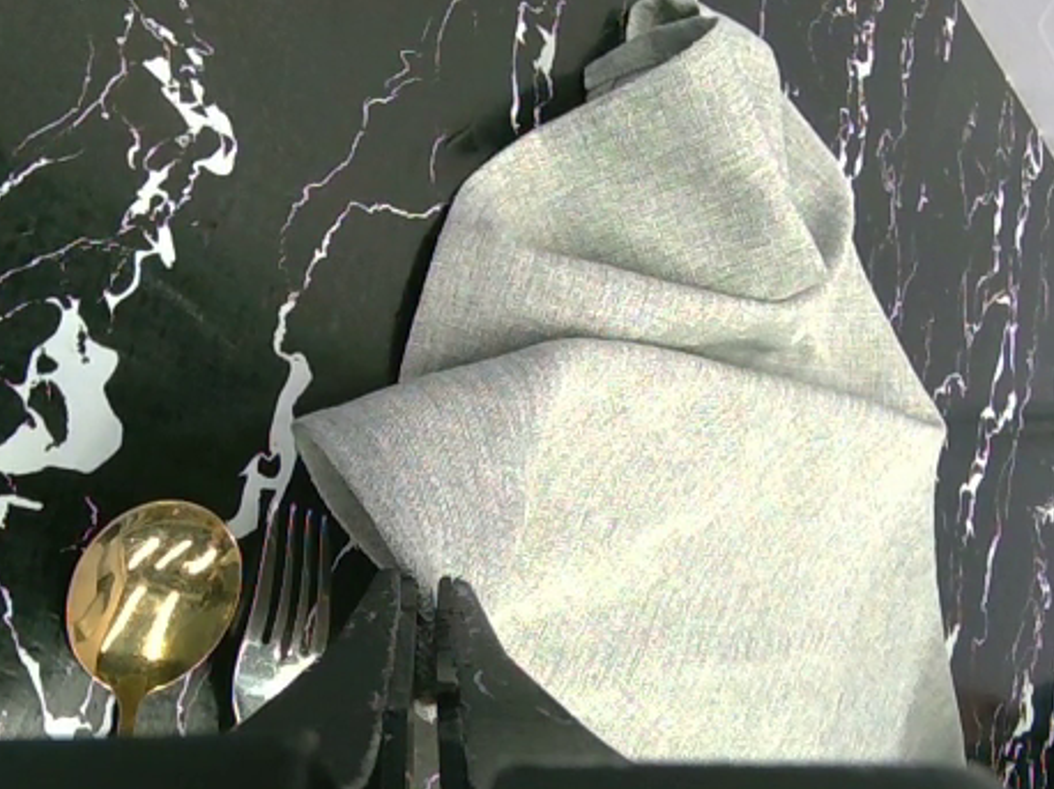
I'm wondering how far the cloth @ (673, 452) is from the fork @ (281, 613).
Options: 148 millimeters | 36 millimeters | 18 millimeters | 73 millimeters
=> 148 millimeters
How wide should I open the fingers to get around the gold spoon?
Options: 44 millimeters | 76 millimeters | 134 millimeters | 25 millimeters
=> 44 millimeters
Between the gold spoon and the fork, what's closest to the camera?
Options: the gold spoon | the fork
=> the gold spoon
